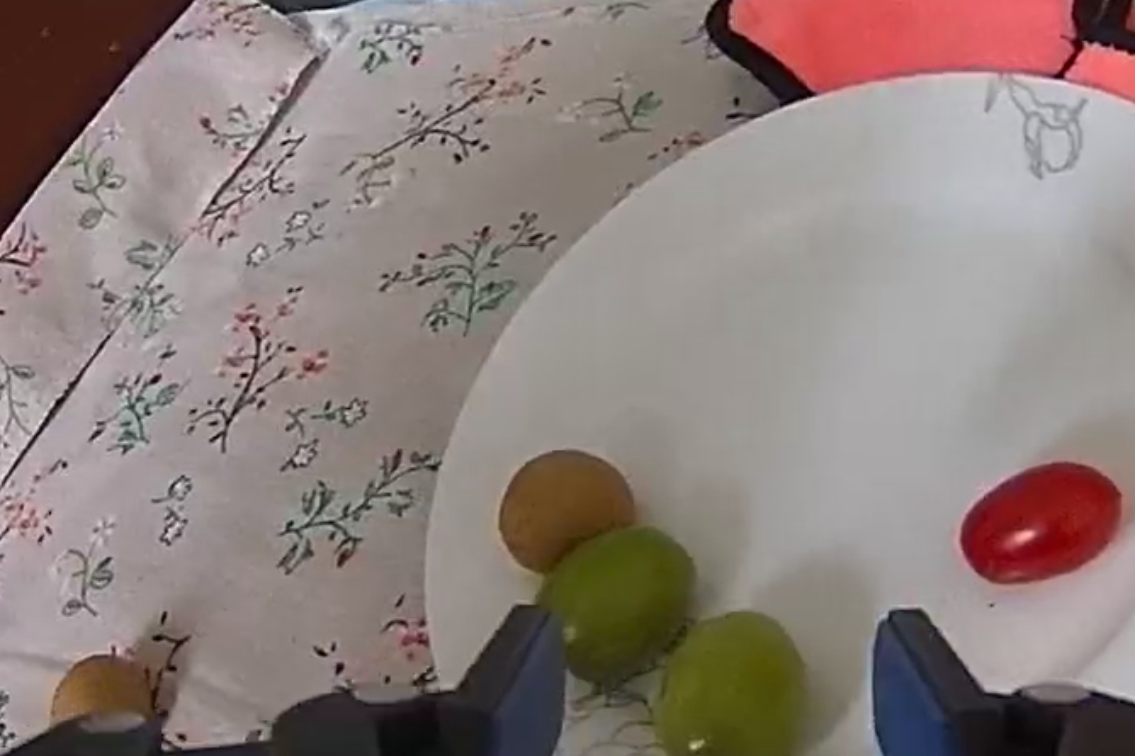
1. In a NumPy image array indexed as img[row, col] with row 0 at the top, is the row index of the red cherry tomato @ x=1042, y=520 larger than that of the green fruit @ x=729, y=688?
no
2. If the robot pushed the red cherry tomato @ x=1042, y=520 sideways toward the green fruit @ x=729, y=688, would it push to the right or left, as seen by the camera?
left
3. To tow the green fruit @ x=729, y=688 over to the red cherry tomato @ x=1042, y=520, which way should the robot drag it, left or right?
right
